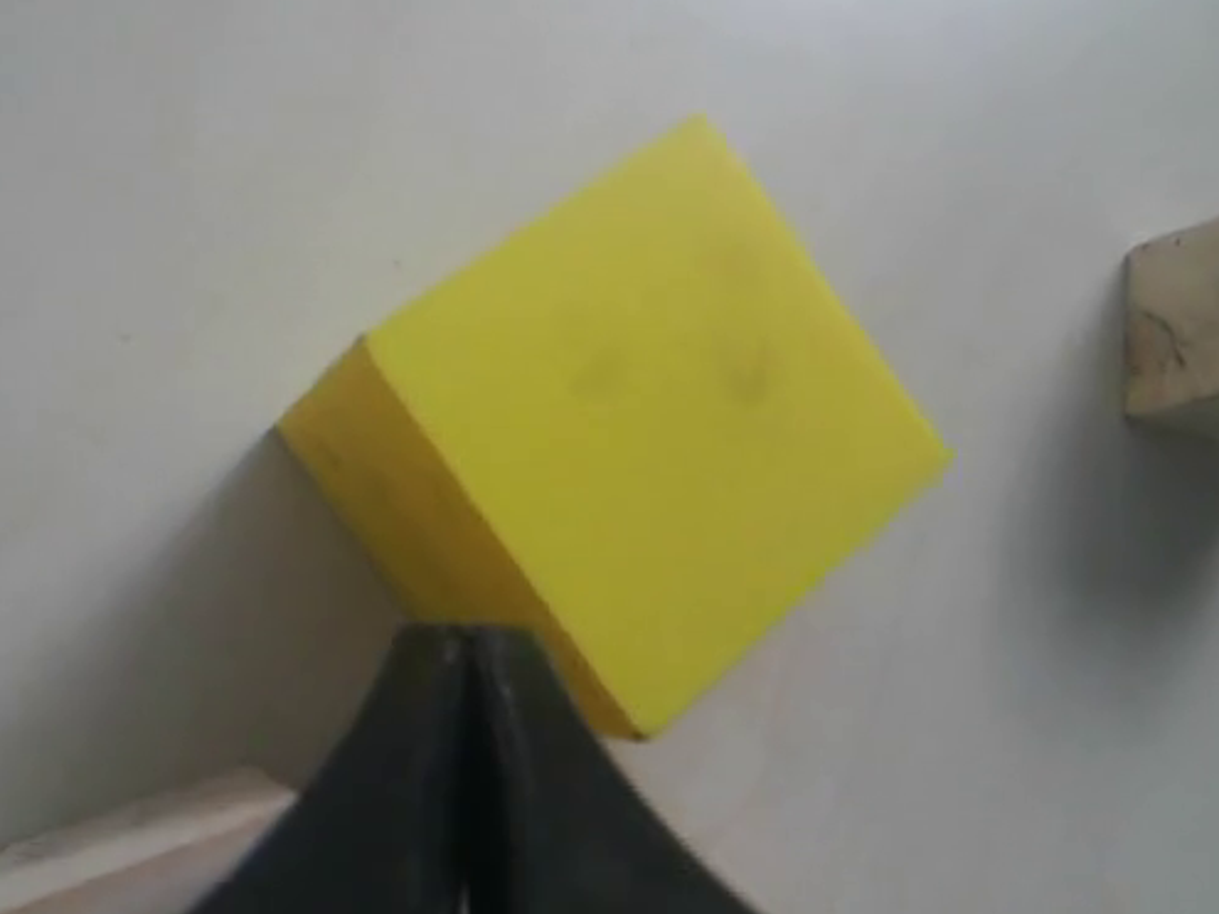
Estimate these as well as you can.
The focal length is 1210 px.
Suppose one were moved onto the camera's line of sight to the other, both keeping their distances. Which of the smallest cube located at (1190, 277) or the yellow cube located at (626, 434) would be blocked?
the smallest cube
Should I tell a person facing the camera to turn to their right from the smallest cube located at (1190, 277) to find the yellow cube located at (626, 434)?
yes
If the smallest cube located at (1190, 277) were slid sideways to the nearer side edge of the photo, which edge would it reach, left or right?
right
To make 'the smallest cube located at (1190, 277) is ___ the camera than the yellow cube located at (626, 434)' false, which would you put in the blank, closer to or farther from?
closer to
